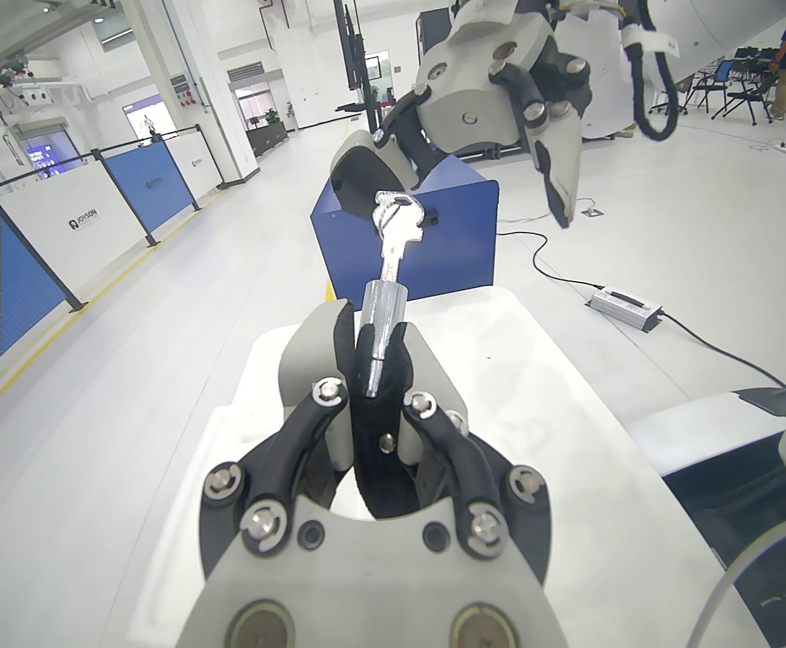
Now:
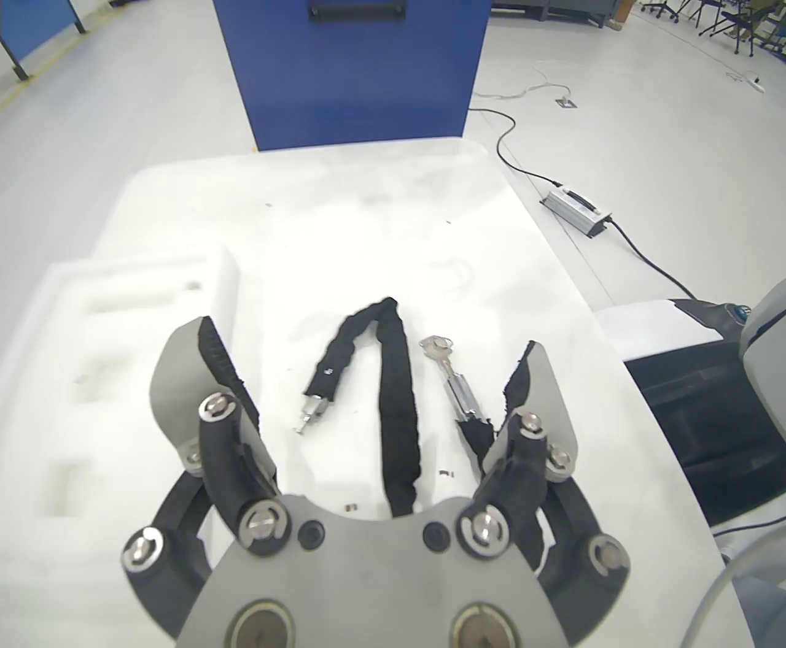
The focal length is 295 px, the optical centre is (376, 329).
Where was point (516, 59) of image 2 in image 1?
[537, 185]
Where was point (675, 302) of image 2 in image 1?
[739, 393]
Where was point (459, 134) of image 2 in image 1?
[490, 283]
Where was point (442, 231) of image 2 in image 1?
[484, 366]
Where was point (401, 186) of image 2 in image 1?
[448, 331]
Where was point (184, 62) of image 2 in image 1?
[274, 229]
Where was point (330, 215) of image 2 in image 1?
hidden
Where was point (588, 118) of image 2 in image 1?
[616, 222]
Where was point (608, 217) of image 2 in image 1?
[659, 311]
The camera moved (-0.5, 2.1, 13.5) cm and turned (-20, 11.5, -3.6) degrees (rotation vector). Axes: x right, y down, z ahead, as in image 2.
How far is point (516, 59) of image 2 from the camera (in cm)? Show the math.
Same point in image 1: (537, 185)
Lens distortion: too large to triangulate
Estimated depth ≈ 232.5 cm
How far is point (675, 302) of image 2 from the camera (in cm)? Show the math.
Same point in image 1: (739, 393)
Lens distortion: too large to triangulate
Estimated depth ≈ 66.7 cm
